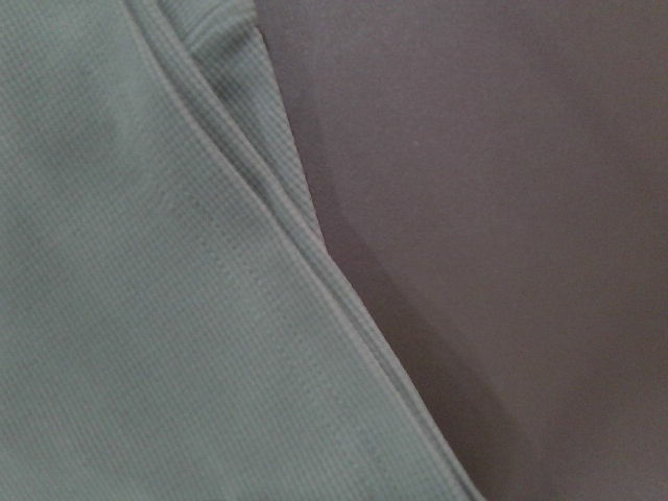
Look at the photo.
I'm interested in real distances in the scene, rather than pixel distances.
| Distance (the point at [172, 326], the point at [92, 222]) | 4.1 centimetres |
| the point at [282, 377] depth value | 14.7 centimetres |
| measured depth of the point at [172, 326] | 15.0 centimetres |
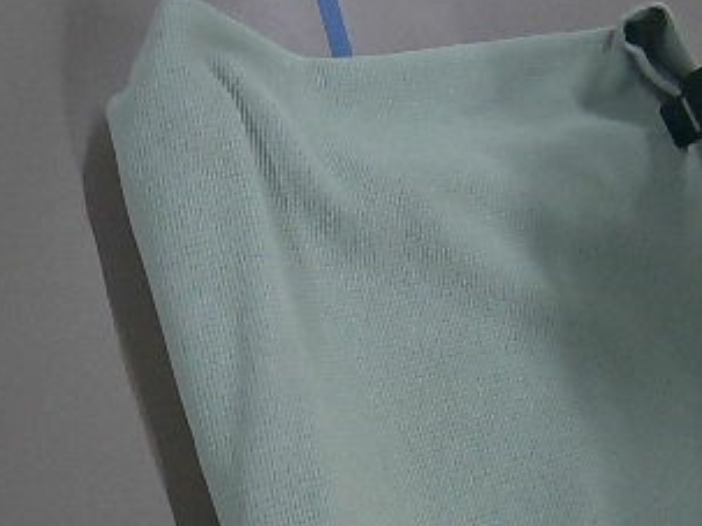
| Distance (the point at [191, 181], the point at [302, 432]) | 10.4 centimetres |
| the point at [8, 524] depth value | 34.3 centimetres |
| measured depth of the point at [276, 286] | 39.6 centimetres |
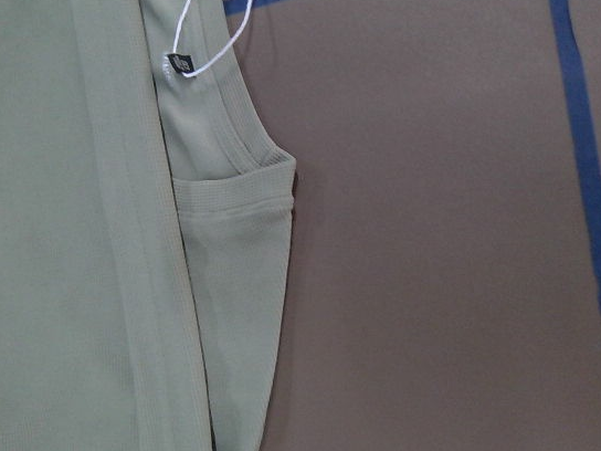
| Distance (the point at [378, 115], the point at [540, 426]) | 17.3 centimetres |
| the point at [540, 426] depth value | 23.9 centimetres |
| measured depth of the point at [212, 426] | 28.1 centimetres |
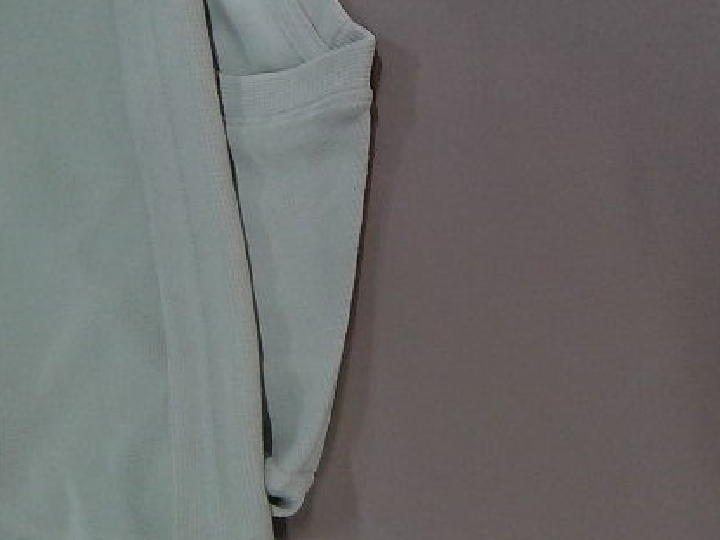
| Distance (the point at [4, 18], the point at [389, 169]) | 22.1 centimetres |
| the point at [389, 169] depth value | 31.1 centimetres |
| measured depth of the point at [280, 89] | 32.7 centimetres |
